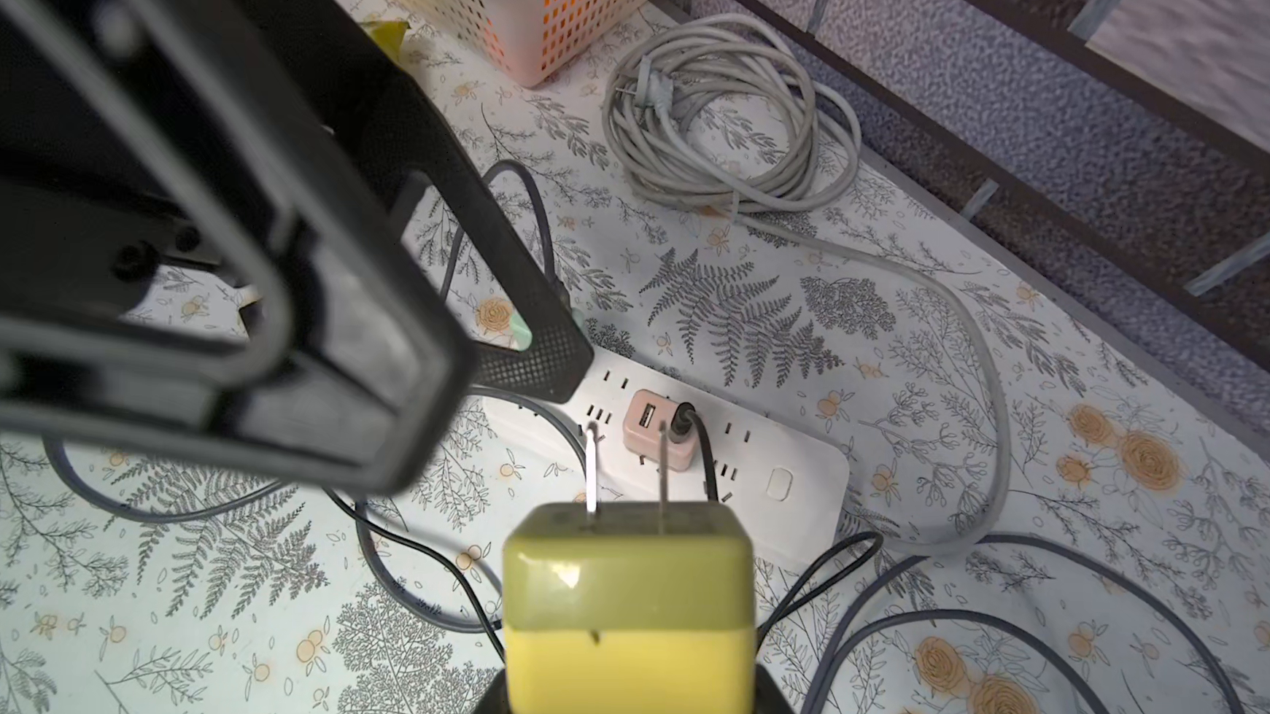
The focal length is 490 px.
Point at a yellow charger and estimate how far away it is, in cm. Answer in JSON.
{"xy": [630, 580], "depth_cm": 7.8}
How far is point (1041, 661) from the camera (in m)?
0.290
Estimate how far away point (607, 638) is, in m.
0.079
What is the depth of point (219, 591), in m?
0.295
